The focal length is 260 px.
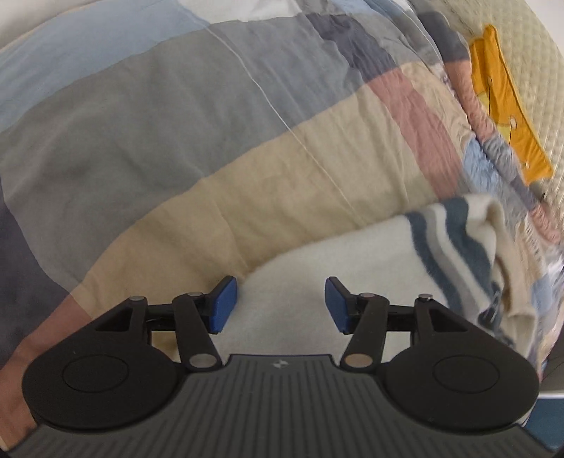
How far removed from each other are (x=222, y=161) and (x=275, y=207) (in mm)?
58

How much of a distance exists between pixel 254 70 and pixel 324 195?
0.15 meters

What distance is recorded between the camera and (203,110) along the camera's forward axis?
0.712 ft

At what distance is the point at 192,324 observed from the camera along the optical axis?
3.10 inches

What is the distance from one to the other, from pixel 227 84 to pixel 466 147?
58.1 centimetres

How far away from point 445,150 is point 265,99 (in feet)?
1.23

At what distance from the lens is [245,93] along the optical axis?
0.24 metres

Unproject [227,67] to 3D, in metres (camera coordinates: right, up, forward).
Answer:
(-0.058, 0.162, 0.240)

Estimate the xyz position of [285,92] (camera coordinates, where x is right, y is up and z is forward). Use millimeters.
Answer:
(3, 140, 263)

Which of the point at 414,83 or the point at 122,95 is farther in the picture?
the point at 414,83

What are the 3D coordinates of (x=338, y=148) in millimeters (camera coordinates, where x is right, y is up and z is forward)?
(59, 79, 274)

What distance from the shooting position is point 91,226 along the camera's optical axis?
156mm

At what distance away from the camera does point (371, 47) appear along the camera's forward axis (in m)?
0.40

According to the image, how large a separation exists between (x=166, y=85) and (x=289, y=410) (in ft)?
0.85

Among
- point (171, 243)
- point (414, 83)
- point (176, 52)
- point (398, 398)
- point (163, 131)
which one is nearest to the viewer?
point (398, 398)

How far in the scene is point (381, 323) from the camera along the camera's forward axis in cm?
7.9

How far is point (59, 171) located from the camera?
14.9 cm

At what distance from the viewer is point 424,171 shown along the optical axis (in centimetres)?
36.5

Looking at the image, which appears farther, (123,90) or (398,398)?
(123,90)

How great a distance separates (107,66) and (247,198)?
20.1 centimetres

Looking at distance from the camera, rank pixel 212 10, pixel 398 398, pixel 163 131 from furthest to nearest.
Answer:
pixel 212 10, pixel 163 131, pixel 398 398

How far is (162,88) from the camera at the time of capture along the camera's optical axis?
0.21 metres
